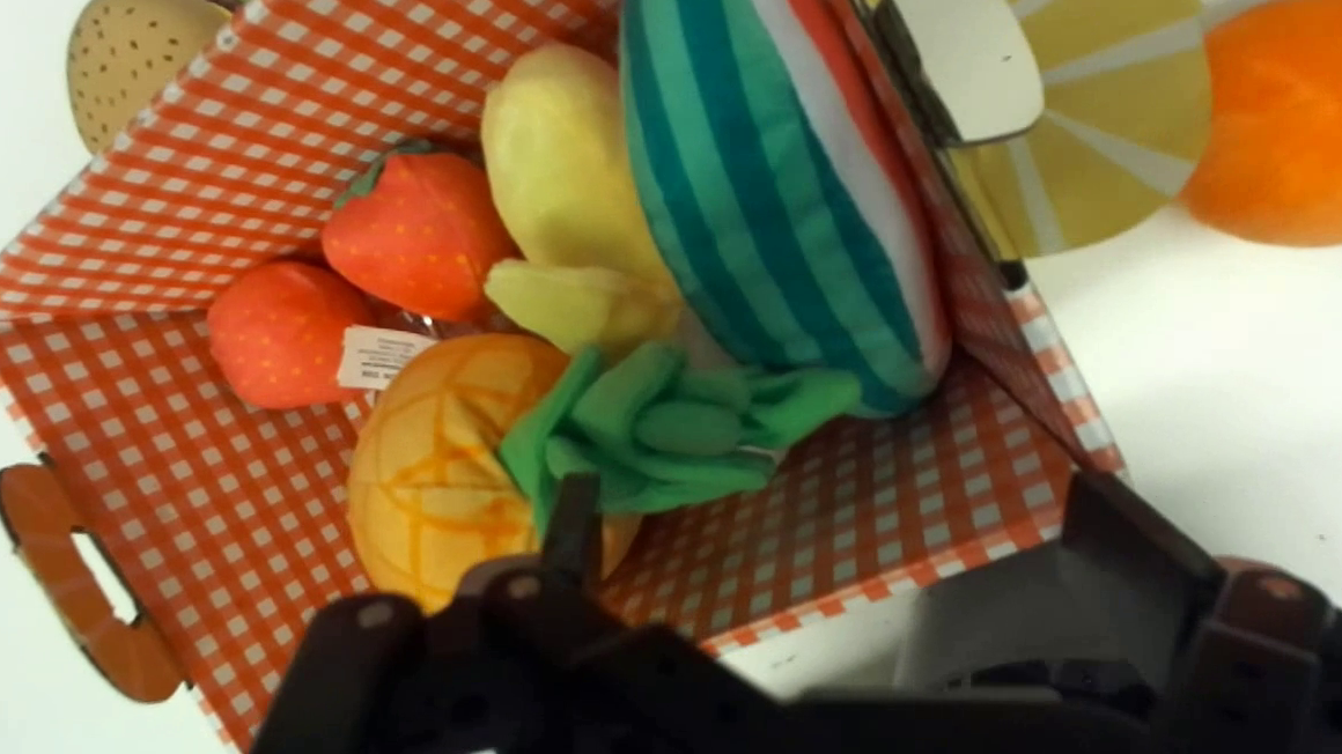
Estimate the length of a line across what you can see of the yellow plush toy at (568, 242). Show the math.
Physical size ≈ 7.5 cm
Edge pixels: (516, 62), (600, 351)
Size in the image = √((600 - 516)² + (351 - 62)²) = 301 px
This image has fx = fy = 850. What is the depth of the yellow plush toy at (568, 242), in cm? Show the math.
Distance = focal length · physical size / size in the image = 850 · 7.5 / 301 = 21.2 cm
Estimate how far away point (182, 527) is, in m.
0.274
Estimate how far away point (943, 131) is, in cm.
15.4
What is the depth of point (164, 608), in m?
0.263
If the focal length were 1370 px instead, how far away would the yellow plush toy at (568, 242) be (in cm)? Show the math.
Distance = focal length · physical size / size in the image = 1370 · 7.5 / 301 = 34.1 cm
